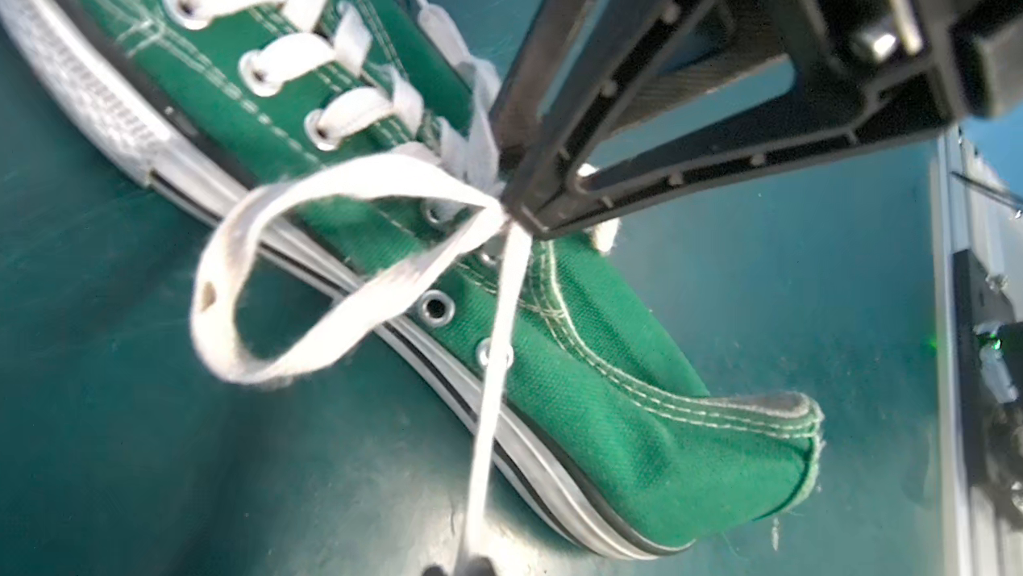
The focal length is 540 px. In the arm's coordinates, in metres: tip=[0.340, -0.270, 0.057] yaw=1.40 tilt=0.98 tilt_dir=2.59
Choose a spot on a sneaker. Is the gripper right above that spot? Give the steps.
Sneaker: pixel (574, 342)
Going straight down, the gripper lands at: (355, 558)
Offset right in the picture ≈ 0.043 m
Offset up in the picture ≈ 0.047 m
Picture right, in the arm's axes = (cos(yaw), sin(yaw)) = (cos(1.40), sin(1.40)) = (0.170, 0.985)
Picture up, in the arm's axes = (-sin(yaw), cos(yaw)) = (-0.985, 0.170)
Move = offset right × picture right + offset up × picture up = 0.043 × (0.170, 0.985) + 0.047 × (-0.985, 0.170) = (-0.039, 0.050) m
New position = tip + move = (0.340, -0.270) + (-0.039, 0.050) = (0.301, -0.220) m
Distance to move = √((-0.039)² + 0.050²) = 0.063 m
Lined up (within 0.02 m)? 0.063 ≥ 0.02, so no
